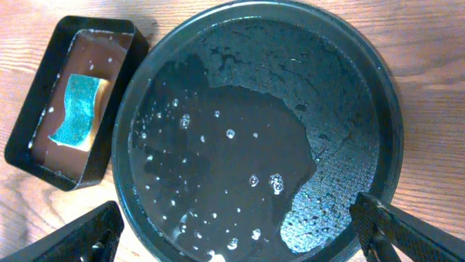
For a straight-on approach to the small dark rectangular tray at (x=102, y=54), what lateral and vertical repositioning does the gripper need first, in inches? No need to be exact.
=> 9 inches left, then 1 inch up
Must the end effector translate rightward to align with the teal sponge at (x=78, y=109)?
=> no
how far do I still have to push forward to be even with the teal sponge at (x=78, y=109)
Report lengths in inches. No need to be exact.
=> 11 inches
The small dark rectangular tray at (x=102, y=54): how far in front of the fingers, along the direction the hand points, in inches? No need to be exact.
=> 14 inches
